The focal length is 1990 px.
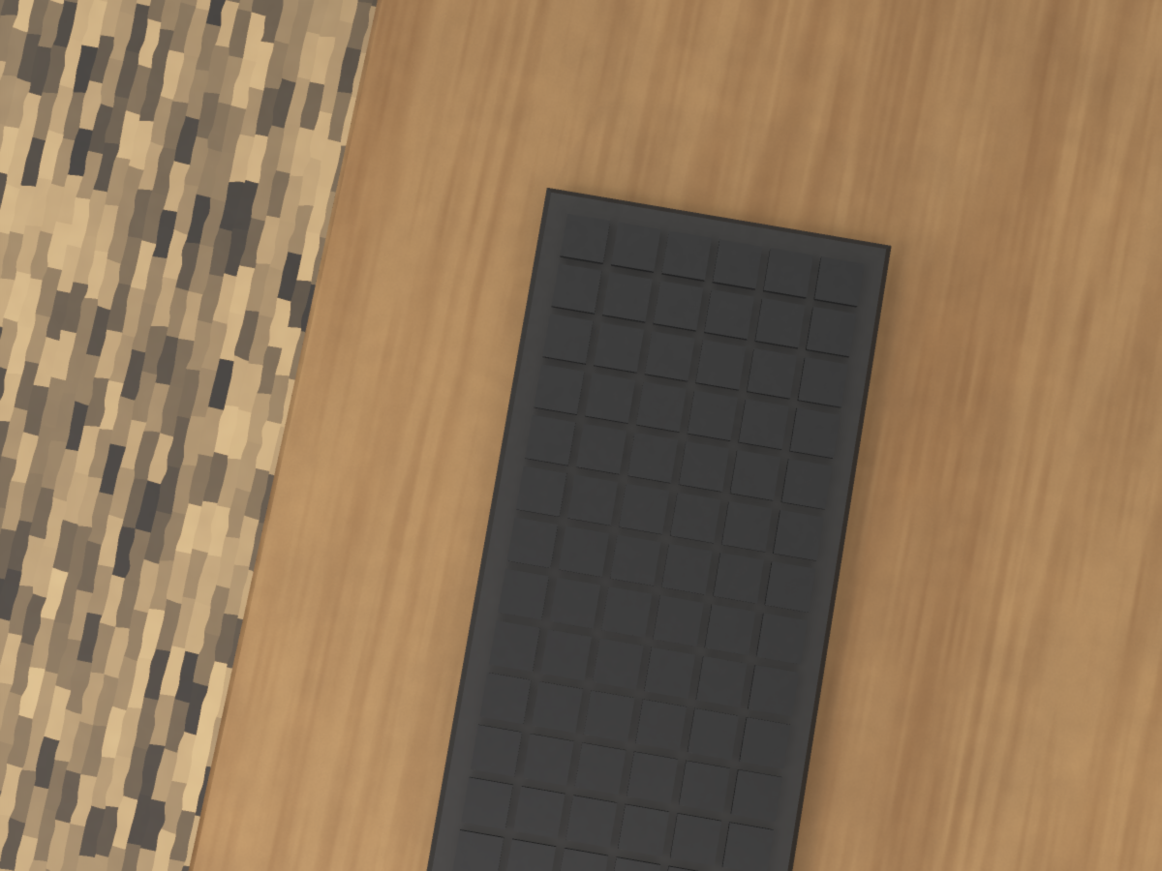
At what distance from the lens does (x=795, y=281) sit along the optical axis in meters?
0.735

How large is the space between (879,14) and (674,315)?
5.69 inches

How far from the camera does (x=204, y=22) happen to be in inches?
66.84

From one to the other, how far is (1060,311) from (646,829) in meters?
0.248

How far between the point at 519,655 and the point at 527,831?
0.206ft

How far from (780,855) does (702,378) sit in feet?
0.574

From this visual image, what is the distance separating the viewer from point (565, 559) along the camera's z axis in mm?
724

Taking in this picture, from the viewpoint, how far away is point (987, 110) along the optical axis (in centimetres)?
75.8

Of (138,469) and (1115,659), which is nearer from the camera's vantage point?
(1115,659)

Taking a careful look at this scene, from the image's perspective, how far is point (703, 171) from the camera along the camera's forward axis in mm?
756

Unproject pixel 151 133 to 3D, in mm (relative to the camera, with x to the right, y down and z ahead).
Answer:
(-364, -256, 1688)

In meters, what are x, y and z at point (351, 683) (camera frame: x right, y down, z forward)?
(-0.085, 0.092, 0.737)

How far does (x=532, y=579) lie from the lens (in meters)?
0.724

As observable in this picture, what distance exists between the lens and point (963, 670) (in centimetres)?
73.8

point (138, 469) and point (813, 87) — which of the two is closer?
point (813, 87)

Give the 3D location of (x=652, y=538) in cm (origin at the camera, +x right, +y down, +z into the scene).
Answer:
(2.6, 3.8, 72.8)

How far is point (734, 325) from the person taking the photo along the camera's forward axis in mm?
733

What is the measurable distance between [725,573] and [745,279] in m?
0.109

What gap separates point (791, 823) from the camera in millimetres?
718

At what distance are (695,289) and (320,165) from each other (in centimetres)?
100.2
